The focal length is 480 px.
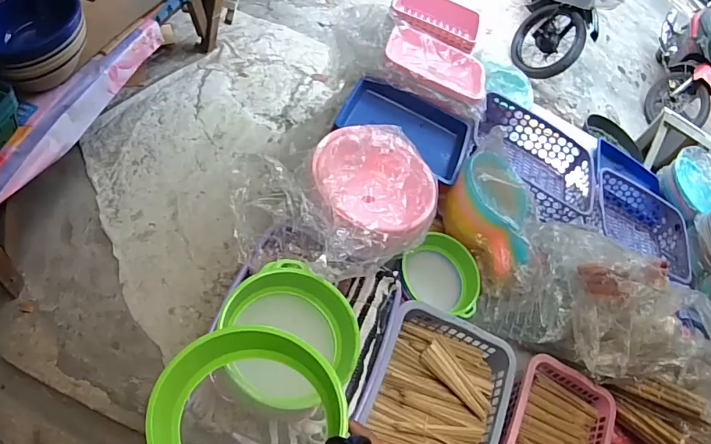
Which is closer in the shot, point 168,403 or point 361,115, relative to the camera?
point 168,403

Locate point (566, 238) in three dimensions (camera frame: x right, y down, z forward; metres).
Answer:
(0.549, 0.037, 1.162)

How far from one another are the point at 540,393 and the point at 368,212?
62.6 cm

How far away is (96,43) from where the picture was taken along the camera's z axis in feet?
4.275

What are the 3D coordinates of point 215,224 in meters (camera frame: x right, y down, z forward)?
(-0.471, 0.006, 1.575)

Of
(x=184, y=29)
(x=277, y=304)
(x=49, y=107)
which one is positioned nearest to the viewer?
(x=277, y=304)

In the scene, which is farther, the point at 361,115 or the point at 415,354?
the point at 361,115

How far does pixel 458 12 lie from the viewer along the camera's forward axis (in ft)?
5.141

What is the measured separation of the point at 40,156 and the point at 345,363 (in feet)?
3.374

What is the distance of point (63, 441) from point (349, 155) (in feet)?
3.705

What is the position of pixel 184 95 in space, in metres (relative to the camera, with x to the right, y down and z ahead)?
(-0.673, -0.520, 1.812)

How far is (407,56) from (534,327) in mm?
802

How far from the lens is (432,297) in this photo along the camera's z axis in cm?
120.0

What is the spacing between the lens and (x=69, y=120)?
119.2 cm

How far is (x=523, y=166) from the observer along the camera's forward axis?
5.060ft

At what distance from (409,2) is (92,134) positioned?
1259 millimetres

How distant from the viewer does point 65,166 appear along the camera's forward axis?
1.456m

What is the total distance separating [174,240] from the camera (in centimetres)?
151.0

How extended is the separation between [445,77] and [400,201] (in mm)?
596

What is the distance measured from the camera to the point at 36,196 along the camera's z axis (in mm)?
1371

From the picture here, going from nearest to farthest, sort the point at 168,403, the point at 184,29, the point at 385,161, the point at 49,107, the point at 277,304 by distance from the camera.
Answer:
the point at 168,403
the point at 277,304
the point at 385,161
the point at 49,107
the point at 184,29

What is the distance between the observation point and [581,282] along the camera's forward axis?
106.9 cm

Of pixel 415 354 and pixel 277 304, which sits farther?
pixel 415 354
